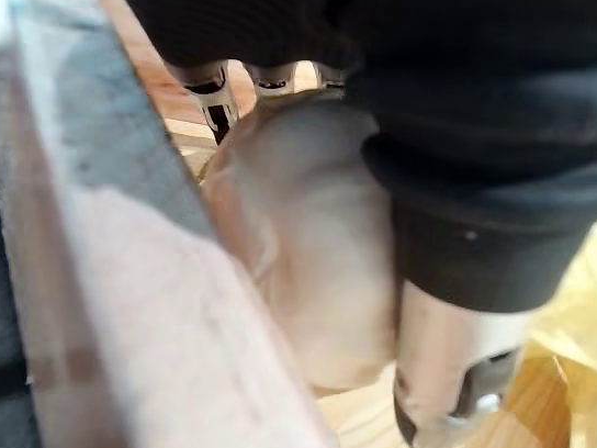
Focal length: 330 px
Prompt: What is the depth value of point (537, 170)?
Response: approximately 5.2 cm

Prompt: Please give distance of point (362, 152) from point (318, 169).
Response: approximately 1.2 cm

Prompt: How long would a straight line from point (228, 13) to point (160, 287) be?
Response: approximately 5.6 cm

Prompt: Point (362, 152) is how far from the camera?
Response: approximately 7.1 cm

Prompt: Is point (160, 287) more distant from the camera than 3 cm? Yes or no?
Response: yes

